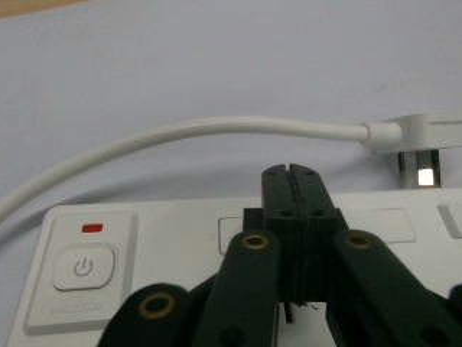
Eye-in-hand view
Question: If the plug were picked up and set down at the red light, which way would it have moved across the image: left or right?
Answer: Left

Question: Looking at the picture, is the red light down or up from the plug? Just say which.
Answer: Down

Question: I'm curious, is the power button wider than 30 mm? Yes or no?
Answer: No

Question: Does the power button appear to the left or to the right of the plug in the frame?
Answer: Left

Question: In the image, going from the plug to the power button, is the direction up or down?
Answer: Down

